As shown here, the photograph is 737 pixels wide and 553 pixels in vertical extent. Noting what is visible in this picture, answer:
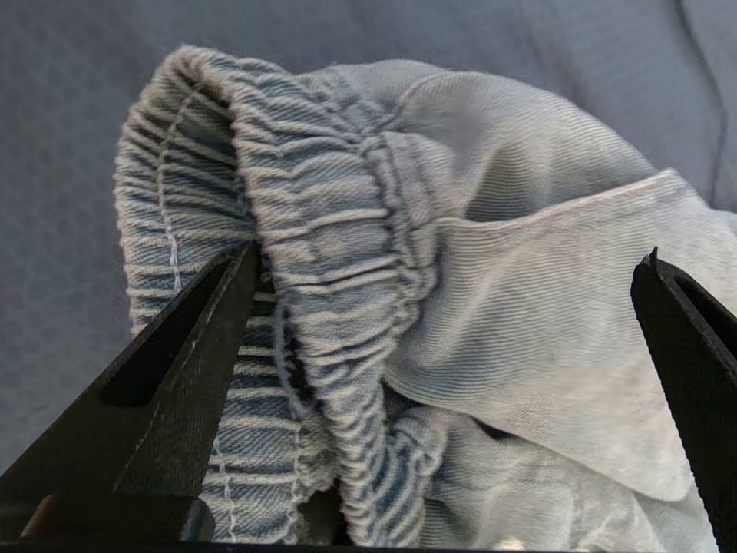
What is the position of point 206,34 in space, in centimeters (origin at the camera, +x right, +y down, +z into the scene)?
(-5.5, -8.3, 17.6)

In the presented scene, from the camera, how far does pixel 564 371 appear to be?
182mm

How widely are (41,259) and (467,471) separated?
16.6cm

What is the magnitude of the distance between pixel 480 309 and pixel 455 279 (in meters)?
0.016

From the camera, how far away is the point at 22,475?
0.068m

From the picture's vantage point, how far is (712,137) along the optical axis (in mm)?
295

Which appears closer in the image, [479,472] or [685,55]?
[479,472]

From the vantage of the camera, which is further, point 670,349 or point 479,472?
point 479,472

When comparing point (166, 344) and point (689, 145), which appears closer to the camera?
point (166, 344)

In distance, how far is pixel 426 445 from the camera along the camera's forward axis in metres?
0.180

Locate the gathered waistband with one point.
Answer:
(315, 231)

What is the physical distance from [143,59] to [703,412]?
18.4 cm

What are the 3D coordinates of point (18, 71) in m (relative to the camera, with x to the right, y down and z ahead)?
(-0.103, -0.061, 0.156)

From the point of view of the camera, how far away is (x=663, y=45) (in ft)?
0.905

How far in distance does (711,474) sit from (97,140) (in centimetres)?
18.6

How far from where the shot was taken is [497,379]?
177mm

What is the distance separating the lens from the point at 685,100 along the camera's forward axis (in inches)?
11.18

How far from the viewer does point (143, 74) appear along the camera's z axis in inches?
6.62
